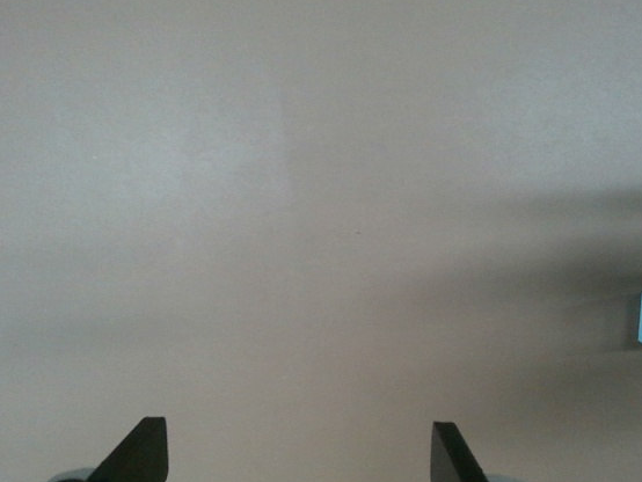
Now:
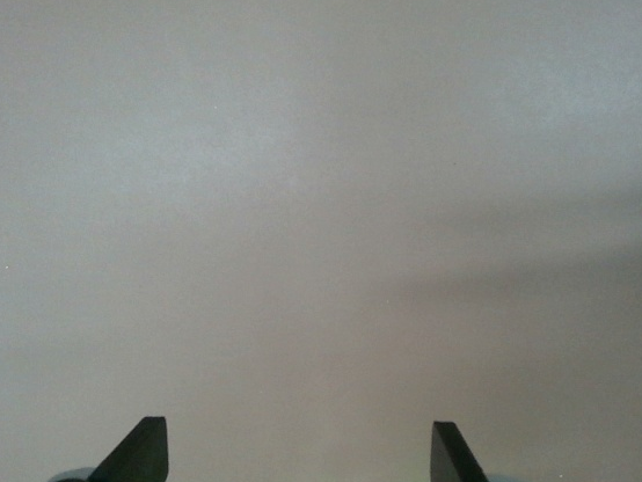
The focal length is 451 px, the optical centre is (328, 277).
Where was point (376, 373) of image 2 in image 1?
[272, 453]
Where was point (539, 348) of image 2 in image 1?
hidden
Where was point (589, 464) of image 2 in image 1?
out of view
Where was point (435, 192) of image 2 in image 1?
[336, 262]
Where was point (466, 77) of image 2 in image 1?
[372, 137]
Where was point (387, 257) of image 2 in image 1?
[283, 330]
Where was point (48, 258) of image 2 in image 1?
out of view
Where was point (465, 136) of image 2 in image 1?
[370, 202]
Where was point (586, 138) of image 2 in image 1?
[506, 211]
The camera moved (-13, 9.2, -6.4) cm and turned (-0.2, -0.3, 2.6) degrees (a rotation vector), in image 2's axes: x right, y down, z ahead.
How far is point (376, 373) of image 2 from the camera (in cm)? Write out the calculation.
Same point in image 1: (272, 453)
Lens distortion: small
Without the rotation = (272, 453) rotated by (0.2, 0.3, -2.6) degrees = (282, 453)
Shift in x = 282 − 376 = -94 px
Pixels from centre = 282 − 328 = -46 px
Depth = (focal length × move right − pixels from centre × move ahead) ÷ shift = (451 × (-13) − (-46) × (-6.4)) ÷ (-94) = (-5863 − 294.4) ÷ (-94) = -6157.4 ÷ (-94) = 65.5 cm
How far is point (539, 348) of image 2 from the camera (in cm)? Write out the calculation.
Same point in image 1: hidden, so can't triangulate
Depth ≈ 63.7 cm
